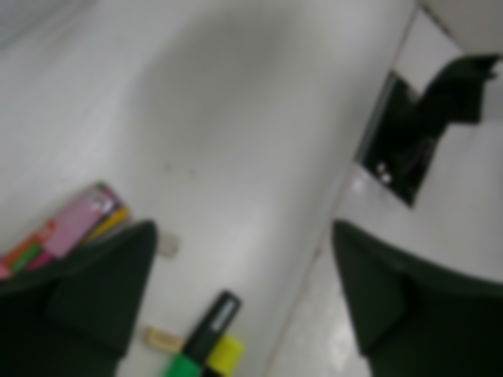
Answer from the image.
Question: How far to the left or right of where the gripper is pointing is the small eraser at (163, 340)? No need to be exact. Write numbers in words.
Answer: Left: seventy-five millimetres.

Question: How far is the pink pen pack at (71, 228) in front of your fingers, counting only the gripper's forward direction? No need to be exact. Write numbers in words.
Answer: Fifty millimetres.

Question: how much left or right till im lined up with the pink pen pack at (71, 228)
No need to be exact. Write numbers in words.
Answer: Left: one hundred thirty-nine millimetres.

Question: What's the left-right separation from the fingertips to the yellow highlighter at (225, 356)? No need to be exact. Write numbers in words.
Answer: Left: twenty-two millimetres.

